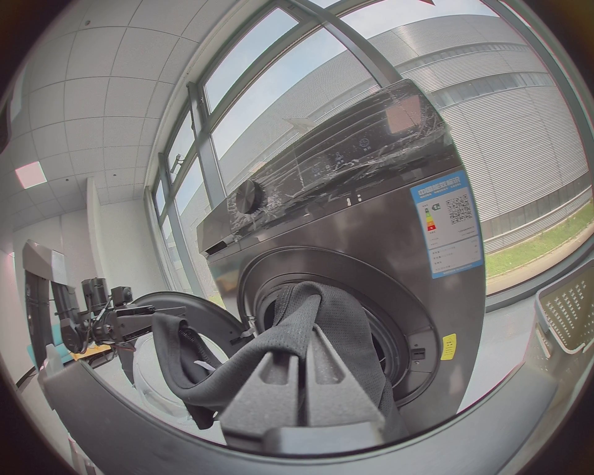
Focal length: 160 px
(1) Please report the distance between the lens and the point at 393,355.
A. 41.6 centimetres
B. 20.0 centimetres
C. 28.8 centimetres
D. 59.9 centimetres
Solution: B.
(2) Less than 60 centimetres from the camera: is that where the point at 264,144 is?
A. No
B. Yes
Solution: A.
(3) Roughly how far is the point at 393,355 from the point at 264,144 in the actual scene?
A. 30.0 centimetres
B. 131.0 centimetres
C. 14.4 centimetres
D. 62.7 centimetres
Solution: B.
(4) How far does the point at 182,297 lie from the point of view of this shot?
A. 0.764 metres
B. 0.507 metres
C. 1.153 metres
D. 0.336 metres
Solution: D.
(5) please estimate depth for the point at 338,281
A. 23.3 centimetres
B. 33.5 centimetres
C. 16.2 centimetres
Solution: A.
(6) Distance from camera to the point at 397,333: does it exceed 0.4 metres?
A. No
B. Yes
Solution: A.
